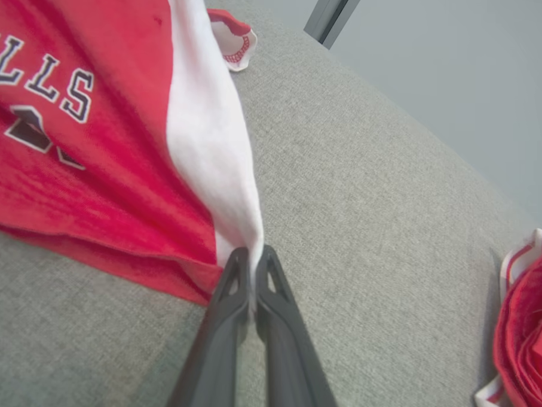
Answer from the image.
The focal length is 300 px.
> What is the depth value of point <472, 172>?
Around 30.9cm.
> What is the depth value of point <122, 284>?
Around 9.5cm.
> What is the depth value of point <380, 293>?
Around 14.1cm.
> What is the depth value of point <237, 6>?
Around 26.2cm.
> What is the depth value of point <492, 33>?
Around 49.5cm.
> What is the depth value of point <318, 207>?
Around 15.4cm.
